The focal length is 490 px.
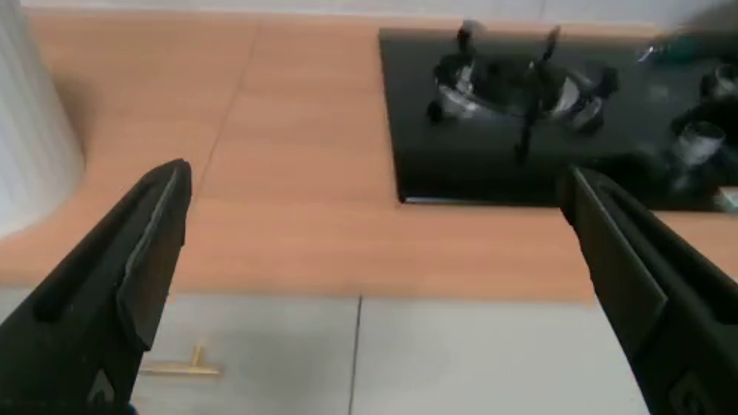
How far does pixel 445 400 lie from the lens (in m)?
0.623

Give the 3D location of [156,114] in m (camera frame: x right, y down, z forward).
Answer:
(-0.250, -0.109, 0.552)

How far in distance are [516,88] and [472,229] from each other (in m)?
0.250

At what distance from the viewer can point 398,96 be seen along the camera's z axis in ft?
2.007

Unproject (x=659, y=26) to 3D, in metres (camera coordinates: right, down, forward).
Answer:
(0.526, -0.331, 0.893)

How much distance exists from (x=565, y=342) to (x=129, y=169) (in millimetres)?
484

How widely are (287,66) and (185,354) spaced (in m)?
0.394

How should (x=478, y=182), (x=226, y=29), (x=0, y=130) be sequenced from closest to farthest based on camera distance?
(x=0, y=130) < (x=478, y=182) < (x=226, y=29)

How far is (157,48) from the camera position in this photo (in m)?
0.677

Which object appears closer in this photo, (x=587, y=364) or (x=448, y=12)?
(x=587, y=364)

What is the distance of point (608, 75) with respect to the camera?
695 mm

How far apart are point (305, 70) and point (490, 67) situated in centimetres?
24.8

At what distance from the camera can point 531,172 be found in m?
0.522

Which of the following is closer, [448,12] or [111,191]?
[111,191]

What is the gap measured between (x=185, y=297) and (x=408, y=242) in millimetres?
203

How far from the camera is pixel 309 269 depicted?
0.402 m

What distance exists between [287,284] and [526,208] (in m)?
0.241

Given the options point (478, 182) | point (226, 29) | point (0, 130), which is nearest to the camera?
point (0, 130)

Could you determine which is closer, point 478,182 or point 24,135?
point 24,135

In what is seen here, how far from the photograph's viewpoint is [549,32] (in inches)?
31.44

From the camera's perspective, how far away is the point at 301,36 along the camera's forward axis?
73.8 centimetres

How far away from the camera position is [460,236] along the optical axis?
1.459ft

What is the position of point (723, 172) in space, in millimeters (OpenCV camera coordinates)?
(388, -39, 549)
